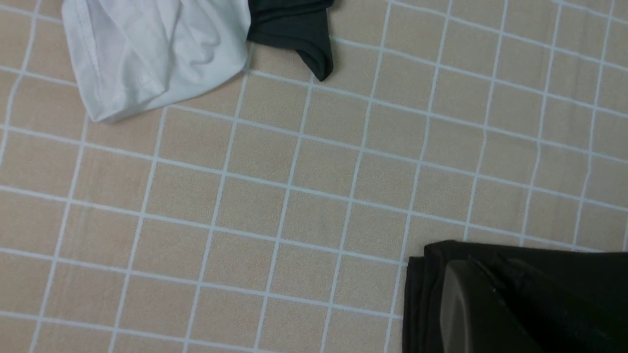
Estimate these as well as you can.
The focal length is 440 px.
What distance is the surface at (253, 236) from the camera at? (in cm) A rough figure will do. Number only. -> 32
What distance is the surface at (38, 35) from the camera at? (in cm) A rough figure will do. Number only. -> 30
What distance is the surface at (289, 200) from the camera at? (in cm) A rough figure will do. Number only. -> 32
